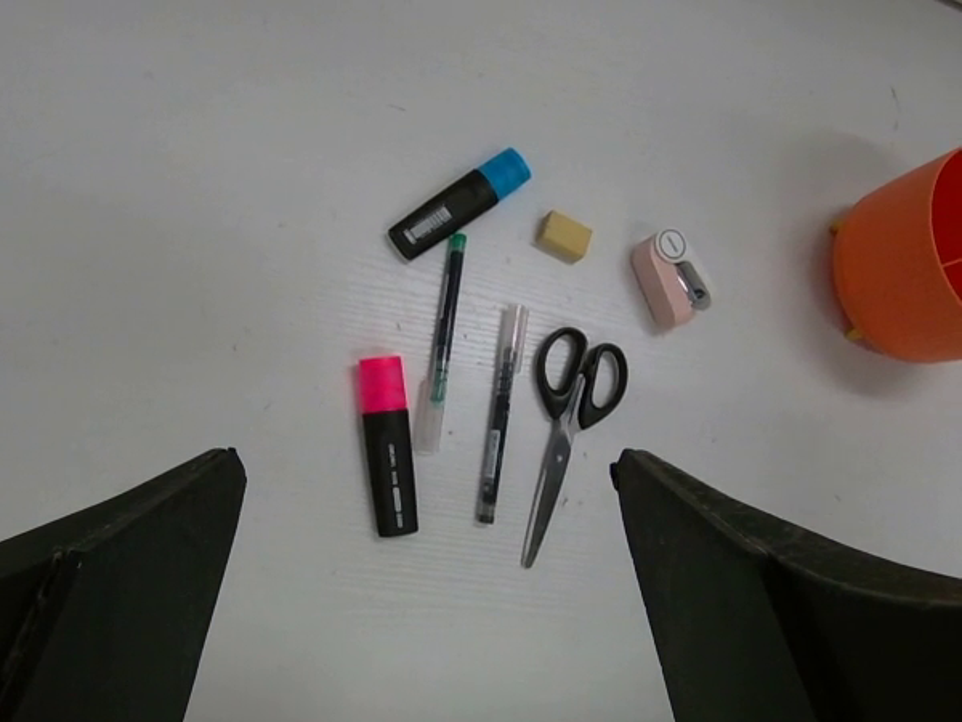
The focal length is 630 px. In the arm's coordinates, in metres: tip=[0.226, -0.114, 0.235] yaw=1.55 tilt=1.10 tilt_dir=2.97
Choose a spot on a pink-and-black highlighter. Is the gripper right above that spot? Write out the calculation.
Pink-and-black highlighter: pixel (382, 385)
Where the gripper would land: (329, 492)
Gap right in the image ≈ 0.026 m
Gap up in the image ≈ 0.062 m
Image right, in the arm's axes = (cos(yaw), sin(yaw)) = (cos(1.55), sin(1.55)) = (0.021, 1.000)
Image up, in the arm's axes = (-sin(yaw), cos(yaw)) = (-1.000, 0.021)
Move = gap right × image right + gap up × image up = 0.026 × (0.021, 1.000) + 0.062 × (-1.000, 0.021) = (-0.061, 0.027) m
Goal = tip + move = (0.226, -0.114) + (-0.061, 0.027) = (0.165, -0.087) m
Distance to move = √((-0.061)² + 0.027²) = 0.067 m
Lined up (within 0.02 m)? 0.067 ≥ 0.02, so no
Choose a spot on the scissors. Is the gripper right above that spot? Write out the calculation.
Scissors: pixel (571, 408)
Where the gripper would land: (329, 492)
Gap right in the image ≈ 0.154 m
Gap up in the image ≈ 0.056 m
Image right, in the arm's axes = (cos(yaw), sin(yaw)) = (cos(1.55), sin(1.55)) = (0.021, 1.000)
Image up, in the arm's axes = (-sin(yaw), cos(yaw)) = (-1.000, 0.021)
Move = gap right × image right + gap up × image up = 0.154 × (0.021, 1.000) + 0.056 × (-1.000, 0.021) = (-0.053, 0.155) m
Goal = tip + move = (0.226, -0.114) + (-0.053, 0.155) = (0.173, 0.041) m
Distance to move = √((-0.053)² + 0.155²) = 0.164 m
Lined up (within 0.02 m)? 0.164 ≥ 0.02, so no
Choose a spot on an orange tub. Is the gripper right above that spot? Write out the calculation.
Orange tub: pixel (900, 239)
Where the gripper would land: (329, 492)
Gap right in the image ≈ 0.372 m
Gap up in the image ≈ 0.170 m
Image right, in the arm's axes = (cos(yaw), sin(yaw)) = (cos(1.55), sin(1.55)) = (0.021, 1.000)
Image up, in the arm's axes = (-sin(yaw), cos(yaw)) = (-1.000, 0.021)
Move = gap right × image right + gap up × image up = 0.372 × (0.021, 1.000) + 0.170 × (-1.000, 0.021) = (-0.162, 0.376) m
Goal = tip + move = (0.226, -0.114) + (-0.162, 0.376) = (0.064, 0.262) m
Distance to move = √((-0.162)² + 0.376²) = 0.409 m
Lined up (within 0.02 m)? 0.409 ≥ 0.02, so no
